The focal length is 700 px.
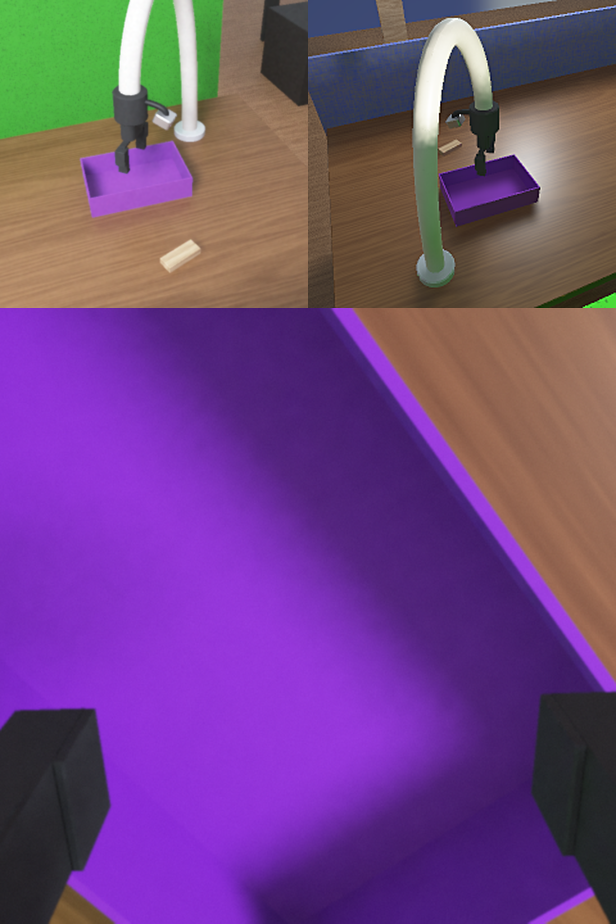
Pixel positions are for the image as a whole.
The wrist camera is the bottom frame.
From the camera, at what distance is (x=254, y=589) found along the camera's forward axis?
23.1 cm

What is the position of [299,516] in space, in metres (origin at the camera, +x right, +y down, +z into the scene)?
(-0.003, -0.031, 0.222)

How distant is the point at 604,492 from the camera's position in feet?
0.737

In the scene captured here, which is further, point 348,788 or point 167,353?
point 348,788

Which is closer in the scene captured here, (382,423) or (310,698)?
(382,423)

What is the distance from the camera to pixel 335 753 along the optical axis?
257mm

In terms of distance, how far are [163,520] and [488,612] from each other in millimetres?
111

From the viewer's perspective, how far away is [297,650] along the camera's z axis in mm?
240

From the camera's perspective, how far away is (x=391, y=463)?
217mm

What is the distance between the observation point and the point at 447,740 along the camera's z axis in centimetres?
25.6

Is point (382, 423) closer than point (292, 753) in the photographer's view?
Yes

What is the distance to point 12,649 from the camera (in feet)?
0.780

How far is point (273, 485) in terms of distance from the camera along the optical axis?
8.60 inches

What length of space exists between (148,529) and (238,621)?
1.65 inches

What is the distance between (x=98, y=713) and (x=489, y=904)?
0.148 meters

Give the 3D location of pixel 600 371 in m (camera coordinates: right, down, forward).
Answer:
(0.088, -0.073, 0.211)

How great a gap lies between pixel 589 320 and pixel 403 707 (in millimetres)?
136

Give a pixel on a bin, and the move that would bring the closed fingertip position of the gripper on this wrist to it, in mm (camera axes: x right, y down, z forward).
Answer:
(233, 612), offset (-27, -27, 99)
